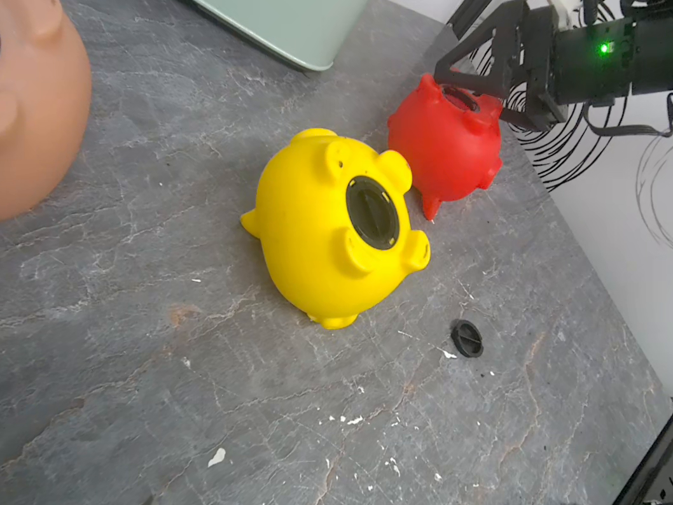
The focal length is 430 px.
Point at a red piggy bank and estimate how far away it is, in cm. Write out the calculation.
Pixel: (444, 134)
Opposite edges: (421, 80), (479, 188)
Size in pixels = √((479 - 421)² + (188 - 80)²) = 123 px
Real size ≈ 11.3 cm
Distance = focal length · real size / size in pixels = 430 · 11.3 / 123 = 39.5 cm
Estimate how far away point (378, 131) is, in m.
0.491
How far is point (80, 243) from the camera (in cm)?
24.9
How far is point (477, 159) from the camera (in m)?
0.412
